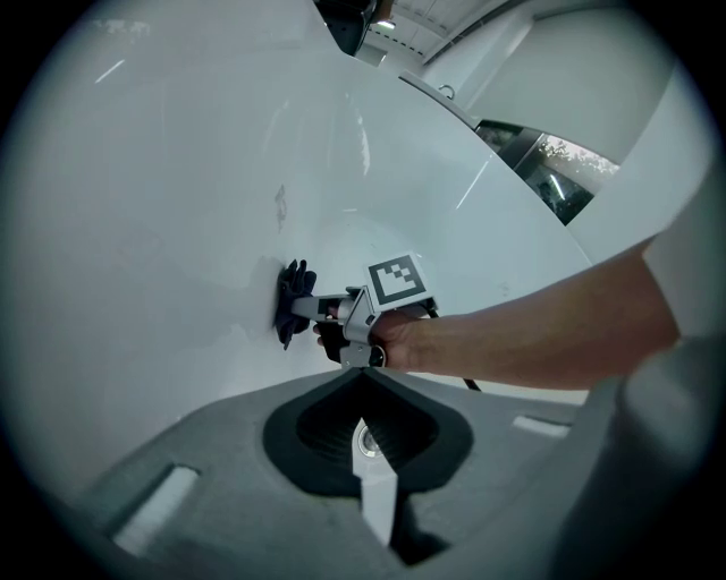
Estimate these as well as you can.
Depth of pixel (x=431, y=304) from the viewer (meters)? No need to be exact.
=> 0.20 m
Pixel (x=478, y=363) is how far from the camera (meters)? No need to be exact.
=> 0.13 m
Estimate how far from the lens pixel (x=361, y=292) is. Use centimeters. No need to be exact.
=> 18 cm
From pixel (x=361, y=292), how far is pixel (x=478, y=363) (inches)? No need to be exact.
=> 5 in
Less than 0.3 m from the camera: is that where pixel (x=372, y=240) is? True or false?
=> false
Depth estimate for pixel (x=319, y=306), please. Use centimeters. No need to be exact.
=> 21 cm
